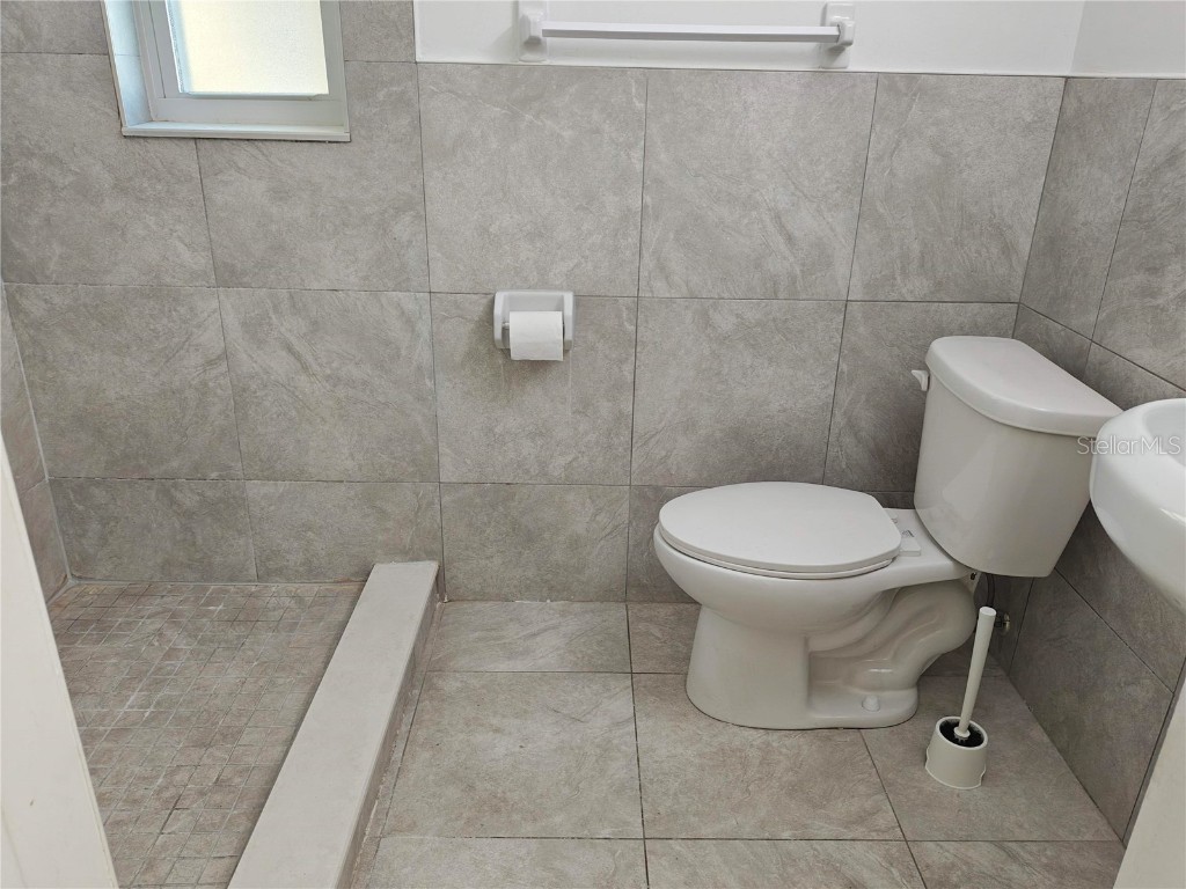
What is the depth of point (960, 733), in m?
1.53
